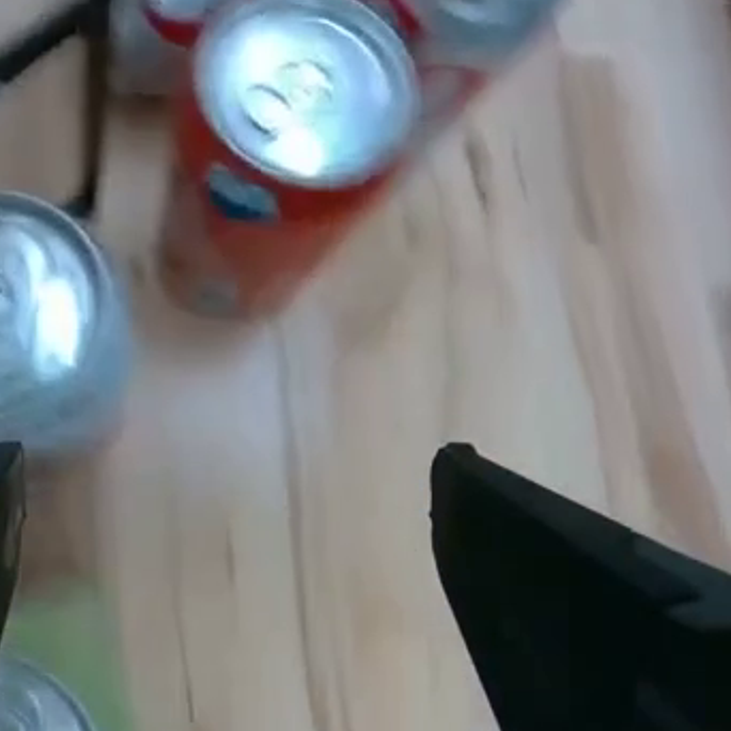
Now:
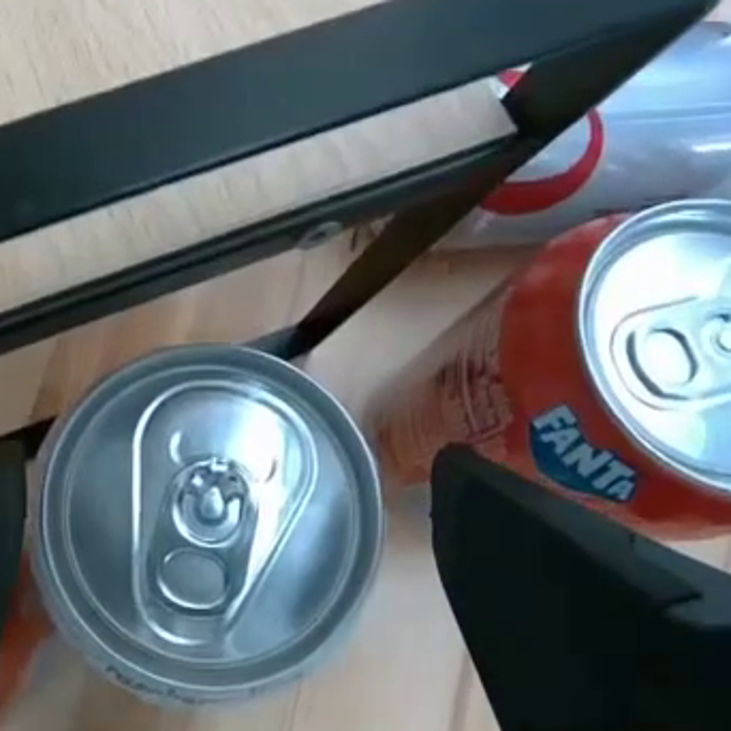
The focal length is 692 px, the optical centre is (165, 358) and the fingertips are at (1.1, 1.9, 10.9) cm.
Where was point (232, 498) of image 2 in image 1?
out of view
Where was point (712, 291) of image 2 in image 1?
[281, 52]
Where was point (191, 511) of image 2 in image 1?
out of view
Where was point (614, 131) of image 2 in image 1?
out of view
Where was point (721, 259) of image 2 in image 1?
[281, 29]
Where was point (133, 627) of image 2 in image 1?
out of view
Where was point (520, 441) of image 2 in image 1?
[206, 197]
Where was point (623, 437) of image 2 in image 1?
[255, 169]
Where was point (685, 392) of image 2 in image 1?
[282, 124]
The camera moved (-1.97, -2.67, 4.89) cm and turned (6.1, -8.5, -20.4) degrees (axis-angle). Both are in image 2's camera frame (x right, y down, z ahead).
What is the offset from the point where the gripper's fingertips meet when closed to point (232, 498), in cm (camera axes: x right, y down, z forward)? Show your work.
Match in image 1: out of view, so can't triangulate
Estimated depth: about 10.8 cm
Right of the camera = (x - centre x) * depth / focal length = (232 - 165) * 10.8 / 692 = 1.0 cm
Down from the camera = (y - centre y) * depth / focal length = (498 - 358) * 10.8 / 692 = 2.2 cm
From the fingertips = (right, down, depth) - fingertips = (1.0, 2.2, 10.8) - (1.1, 1.9, 10.9) = (-0.1, 0.3, -0.1) cm
Would closing now pinch that exact spot? yes
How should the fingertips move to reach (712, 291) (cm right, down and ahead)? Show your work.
Match in image 1: (281, 52)
Lens distortion: small
Without the rotation = (281, 52) rotated by (-6.1, 8.5, 20.4) degrees = (471, 200)
Parallax in x = 471 - 712 = -241 px
Pixels from centre = 471 - 165 = 306 px
Depth = (focal length * move right - pixels from centre * move ahead) / parallax = (692 * (-1.97) - 306 * 4.89) / (-241) = (-1363.24 - 1496.34) / (-241) = -2859.58 / (-241) = 11.9 cm
Right of the camera = (x - centre x) * depth / focal length = (712 - 165) * 11.9 / 692 = 9.4 cm
Down from the camera = (y - centre y) * depth / focal length = (291 - 358) * 11.9 / 692 = -1.2 cm
From the fingertips = (right, down, depth) - fingertips = (9.4, -1.2, 11.9) - (1.1, 1.9, 10.9) = (8.3, -3.1, 1.0) cm
Would closing now pinch that exact spot? no
